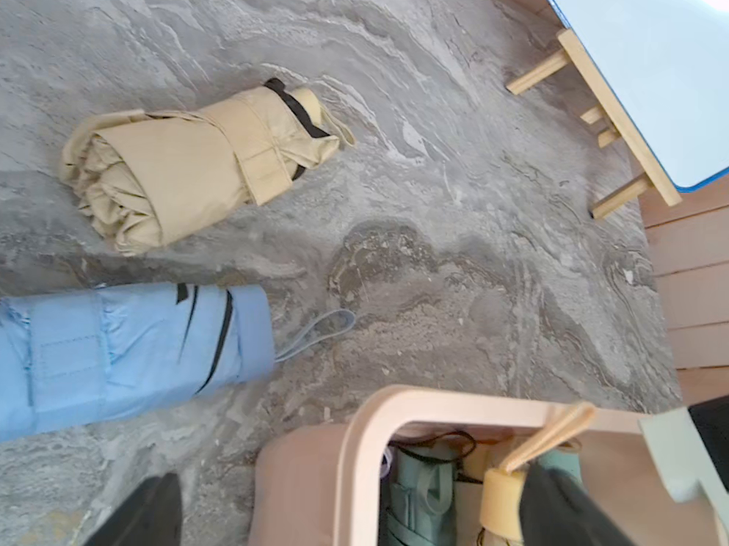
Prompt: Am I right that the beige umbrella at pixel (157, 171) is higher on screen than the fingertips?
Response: Yes.

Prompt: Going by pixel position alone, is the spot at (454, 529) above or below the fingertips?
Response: The spot at (454, 529) appears below the fingertips in the camera image.

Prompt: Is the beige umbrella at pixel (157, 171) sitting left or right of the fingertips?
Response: Looks like left.

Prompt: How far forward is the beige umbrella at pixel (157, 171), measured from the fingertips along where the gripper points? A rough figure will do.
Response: Approx. 17 cm.

